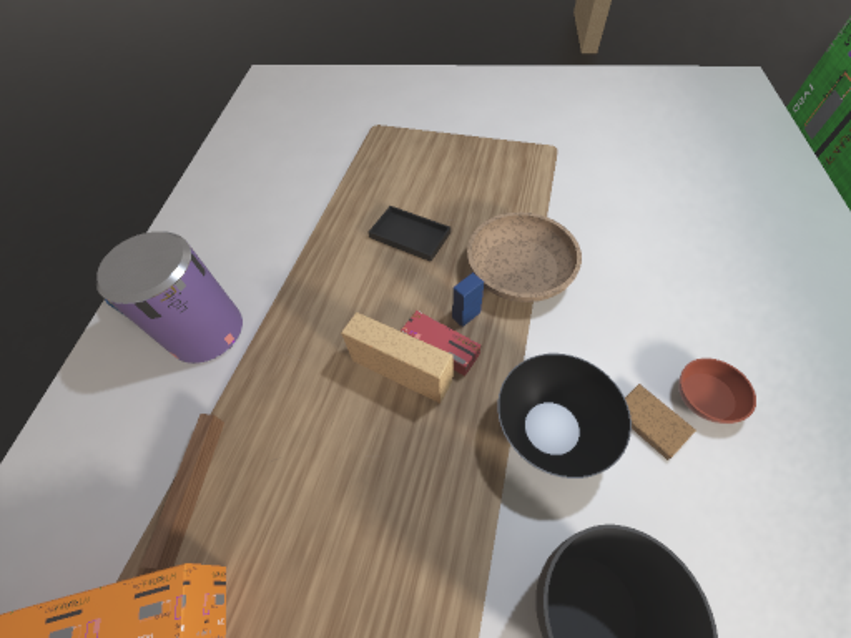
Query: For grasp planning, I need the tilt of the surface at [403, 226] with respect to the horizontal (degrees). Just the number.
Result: 2
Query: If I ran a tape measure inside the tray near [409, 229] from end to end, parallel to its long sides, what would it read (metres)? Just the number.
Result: 0.076
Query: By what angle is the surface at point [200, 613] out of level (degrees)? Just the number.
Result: 90
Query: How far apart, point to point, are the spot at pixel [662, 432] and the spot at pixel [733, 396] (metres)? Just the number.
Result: 0.078
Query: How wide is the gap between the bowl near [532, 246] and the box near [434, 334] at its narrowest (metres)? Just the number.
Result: 0.054
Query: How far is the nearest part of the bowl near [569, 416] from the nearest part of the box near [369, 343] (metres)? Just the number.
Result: 0.044
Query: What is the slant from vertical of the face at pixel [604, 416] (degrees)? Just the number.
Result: 34
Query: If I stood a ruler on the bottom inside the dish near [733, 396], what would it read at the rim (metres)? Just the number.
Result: 0.015
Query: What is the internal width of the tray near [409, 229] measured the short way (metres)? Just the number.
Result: 0.044
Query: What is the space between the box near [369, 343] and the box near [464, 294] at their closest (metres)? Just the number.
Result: 0.056
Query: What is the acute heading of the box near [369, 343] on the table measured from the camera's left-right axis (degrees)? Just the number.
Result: 28
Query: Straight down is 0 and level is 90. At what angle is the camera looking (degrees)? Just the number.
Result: 33
